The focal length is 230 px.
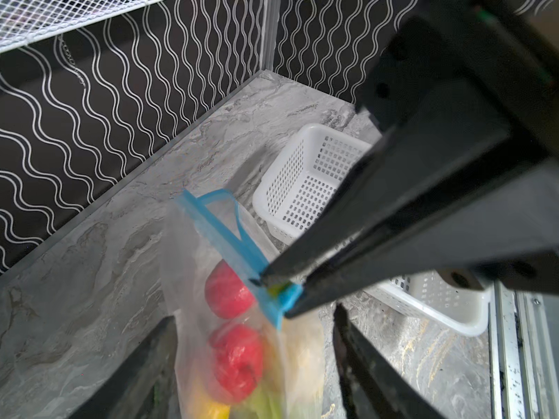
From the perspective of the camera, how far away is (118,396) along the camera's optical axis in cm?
5.9

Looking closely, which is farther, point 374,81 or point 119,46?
point 119,46

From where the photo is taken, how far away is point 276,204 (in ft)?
1.517

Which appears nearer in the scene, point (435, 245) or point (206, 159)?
point (435, 245)

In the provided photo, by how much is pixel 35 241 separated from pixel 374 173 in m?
0.574

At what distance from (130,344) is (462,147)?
42.3 cm

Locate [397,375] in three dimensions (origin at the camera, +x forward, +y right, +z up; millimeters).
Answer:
(76, 34, -45)

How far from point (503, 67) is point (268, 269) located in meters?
0.084

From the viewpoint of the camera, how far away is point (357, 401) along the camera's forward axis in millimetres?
85

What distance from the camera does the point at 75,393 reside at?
0.959 feet

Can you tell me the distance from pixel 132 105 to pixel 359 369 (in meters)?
0.553

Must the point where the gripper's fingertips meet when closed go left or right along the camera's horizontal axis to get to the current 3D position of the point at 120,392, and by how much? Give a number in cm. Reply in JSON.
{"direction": "left", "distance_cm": 3.1}

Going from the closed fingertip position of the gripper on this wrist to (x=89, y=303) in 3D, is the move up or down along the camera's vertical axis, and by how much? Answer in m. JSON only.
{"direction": "down", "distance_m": 0.092}

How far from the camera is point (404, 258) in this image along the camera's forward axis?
6.9 centimetres

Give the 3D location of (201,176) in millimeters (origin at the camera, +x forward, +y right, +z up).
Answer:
(512, -180, 70)

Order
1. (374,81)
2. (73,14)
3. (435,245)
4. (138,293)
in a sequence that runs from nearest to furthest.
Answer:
1. (435,245)
2. (374,81)
3. (73,14)
4. (138,293)

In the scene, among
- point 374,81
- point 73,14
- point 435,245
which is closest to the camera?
point 435,245

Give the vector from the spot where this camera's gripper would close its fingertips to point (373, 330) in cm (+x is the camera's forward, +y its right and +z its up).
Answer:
(31.0, 15.9, -13.5)

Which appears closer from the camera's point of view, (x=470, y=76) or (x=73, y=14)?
(x=470, y=76)

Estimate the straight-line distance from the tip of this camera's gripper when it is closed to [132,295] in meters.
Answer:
0.361

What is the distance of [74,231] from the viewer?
0.398m

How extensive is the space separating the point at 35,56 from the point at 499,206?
49.7 centimetres

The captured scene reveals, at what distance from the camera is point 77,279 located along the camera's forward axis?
35.9cm

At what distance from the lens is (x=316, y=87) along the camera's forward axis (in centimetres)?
85.1

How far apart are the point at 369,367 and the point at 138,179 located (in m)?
0.534

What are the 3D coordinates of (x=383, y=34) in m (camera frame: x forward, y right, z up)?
(0.653, 0.282, 0.452)

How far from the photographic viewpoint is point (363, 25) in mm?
658
